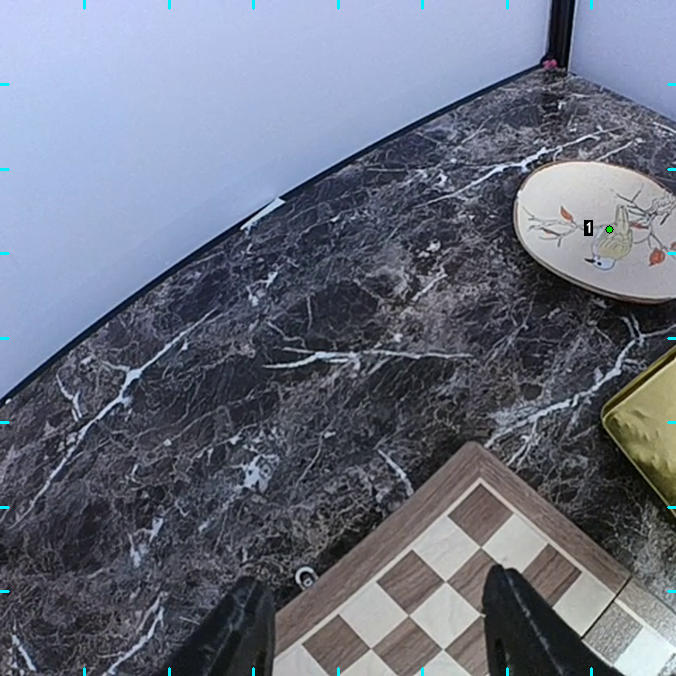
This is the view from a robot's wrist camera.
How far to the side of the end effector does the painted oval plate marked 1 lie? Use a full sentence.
Lining my fingers up with the painted oval plate marked 1 takes a sideways move of 9.2 inches to the right.
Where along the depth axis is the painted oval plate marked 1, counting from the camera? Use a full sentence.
From the lens, the painted oval plate marked 1 is about 16.9 inches away.
